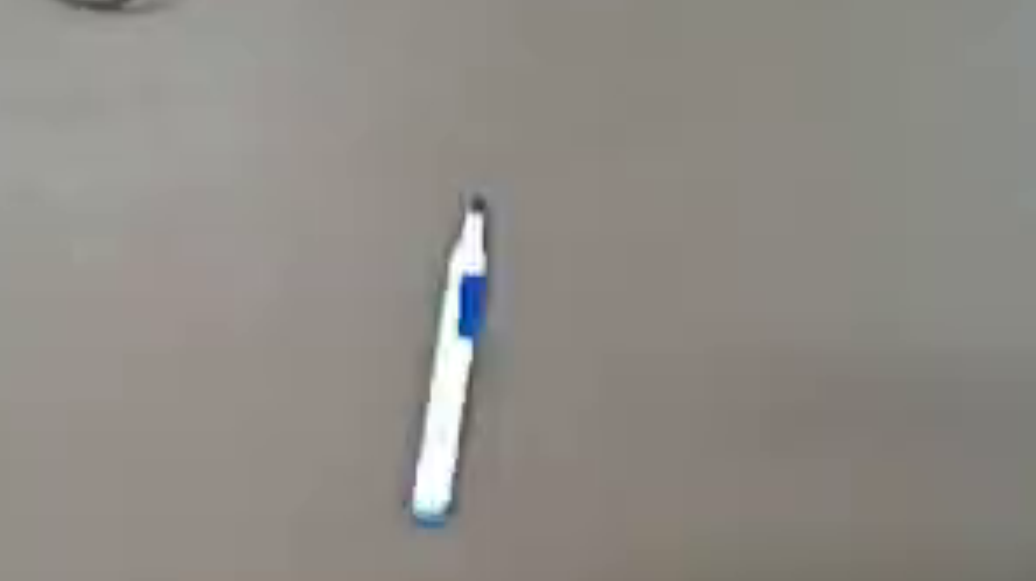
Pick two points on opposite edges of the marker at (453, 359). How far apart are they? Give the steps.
True size ≈ 13.6 cm
Edge pixels: (427, 524), (480, 199)
Size in the image = √((480 − 427)² + (524 − 199)²) = 329 px
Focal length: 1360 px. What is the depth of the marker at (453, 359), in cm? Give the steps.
Depth = focal length × true size ÷ size in the image = 1360 × 13.6 ÷ 329 = 56.2 cm
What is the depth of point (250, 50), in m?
0.565
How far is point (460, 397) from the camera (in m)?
0.566
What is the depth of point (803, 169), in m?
0.547
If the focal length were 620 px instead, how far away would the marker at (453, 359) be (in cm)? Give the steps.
Depth = focal length × true size ÷ size in the image = 620 × 13.6 ÷ 329 = 25.6 cm
